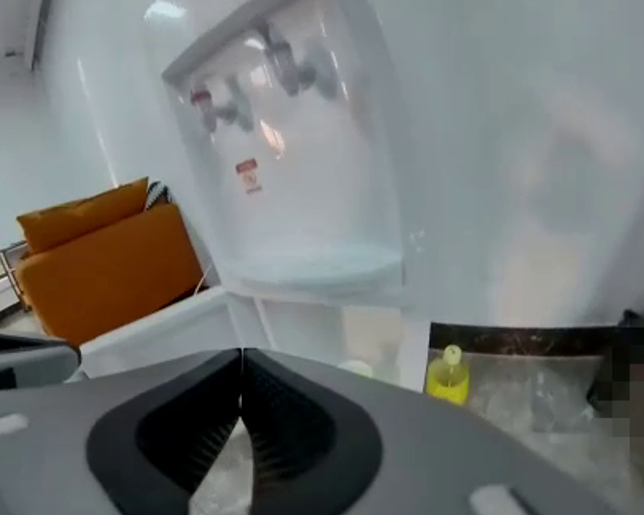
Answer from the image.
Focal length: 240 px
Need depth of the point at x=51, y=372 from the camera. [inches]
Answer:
About 3.5 inches from the camera.
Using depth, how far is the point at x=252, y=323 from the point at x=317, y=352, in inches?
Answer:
It's about 9.9 inches.
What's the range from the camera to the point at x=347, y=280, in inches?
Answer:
10.4 inches from the camera.
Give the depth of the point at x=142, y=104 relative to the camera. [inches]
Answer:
Roughly 28.1 inches.
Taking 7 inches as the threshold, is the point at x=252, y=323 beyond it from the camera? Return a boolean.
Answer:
True
